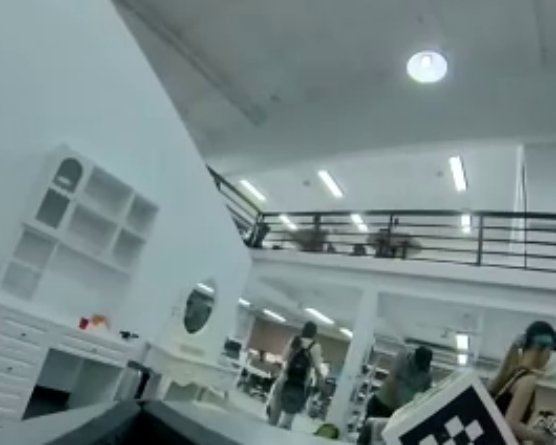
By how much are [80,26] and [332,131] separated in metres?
5.31

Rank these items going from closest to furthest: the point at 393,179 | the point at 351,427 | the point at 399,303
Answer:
the point at 351,427, the point at 399,303, the point at 393,179

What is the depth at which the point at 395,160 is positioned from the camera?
6.76m

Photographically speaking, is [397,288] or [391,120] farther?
[391,120]

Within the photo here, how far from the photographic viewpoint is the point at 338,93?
6.55 meters

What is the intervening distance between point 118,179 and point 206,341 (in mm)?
2000

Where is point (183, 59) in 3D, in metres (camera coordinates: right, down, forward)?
(-1.642, -3.291, 5.847)

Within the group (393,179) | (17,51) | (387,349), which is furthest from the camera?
(393,179)

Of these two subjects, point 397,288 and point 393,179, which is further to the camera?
point 393,179

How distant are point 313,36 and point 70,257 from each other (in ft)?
17.50

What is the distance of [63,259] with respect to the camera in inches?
71.55

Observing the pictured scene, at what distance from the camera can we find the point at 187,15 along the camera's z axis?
16.790ft

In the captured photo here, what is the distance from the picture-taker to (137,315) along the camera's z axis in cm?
245.8

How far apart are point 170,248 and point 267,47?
15.062 feet

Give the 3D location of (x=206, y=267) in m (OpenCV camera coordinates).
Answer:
(-0.700, 0.459, 3.175)

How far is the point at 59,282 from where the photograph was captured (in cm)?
179.8

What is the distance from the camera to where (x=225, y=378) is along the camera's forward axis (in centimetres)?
286.9

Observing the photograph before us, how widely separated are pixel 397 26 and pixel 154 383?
19.081ft

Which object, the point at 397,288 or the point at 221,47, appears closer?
the point at 397,288

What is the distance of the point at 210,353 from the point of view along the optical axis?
3.29 m

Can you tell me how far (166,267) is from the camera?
273.0 centimetres

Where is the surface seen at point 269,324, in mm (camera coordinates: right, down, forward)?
(-106, 2331, 7356)

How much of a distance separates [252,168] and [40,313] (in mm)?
6134
